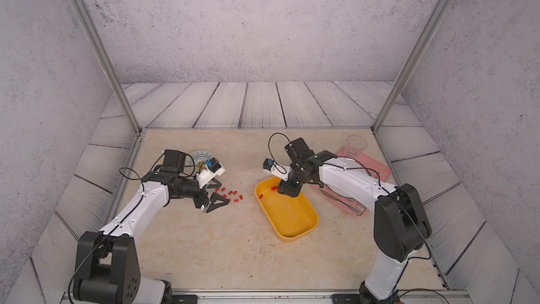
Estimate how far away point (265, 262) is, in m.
0.840
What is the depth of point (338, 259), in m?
0.841
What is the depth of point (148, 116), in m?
1.217
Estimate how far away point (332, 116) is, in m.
1.232
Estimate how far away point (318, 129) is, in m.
1.244
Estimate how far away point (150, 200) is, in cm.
54.8
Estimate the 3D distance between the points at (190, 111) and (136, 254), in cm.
83.6
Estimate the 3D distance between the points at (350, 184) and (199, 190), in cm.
41.1
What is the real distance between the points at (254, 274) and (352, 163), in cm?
59.6
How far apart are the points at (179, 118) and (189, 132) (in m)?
0.086
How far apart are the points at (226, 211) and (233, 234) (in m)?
0.096
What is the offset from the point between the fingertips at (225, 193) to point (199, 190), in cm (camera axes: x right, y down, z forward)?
-7.0, -2.4, -7.6
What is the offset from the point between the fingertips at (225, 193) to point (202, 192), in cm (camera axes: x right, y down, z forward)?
-6.0, -2.0, -8.7
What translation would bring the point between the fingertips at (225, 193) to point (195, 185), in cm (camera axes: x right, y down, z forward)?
-8.1, -3.7, -7.8
